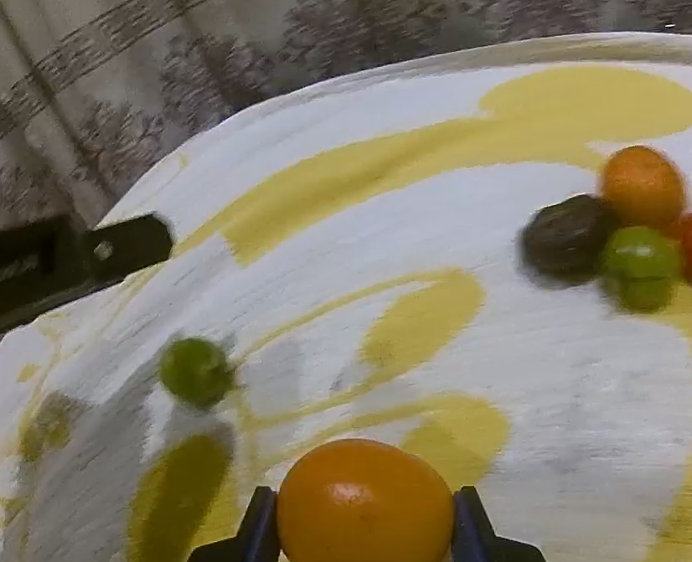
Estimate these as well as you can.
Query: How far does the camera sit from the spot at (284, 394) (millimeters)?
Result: around 199 millimeters
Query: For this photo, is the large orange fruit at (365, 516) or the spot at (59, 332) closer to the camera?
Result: the large orange fruit at (365, 516)
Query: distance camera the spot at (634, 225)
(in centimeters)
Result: around 17.9 centimeters
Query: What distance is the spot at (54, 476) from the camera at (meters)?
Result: around 0.213 meters
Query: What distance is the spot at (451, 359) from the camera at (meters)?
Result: around 0.183 meters
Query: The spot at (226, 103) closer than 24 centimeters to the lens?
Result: no
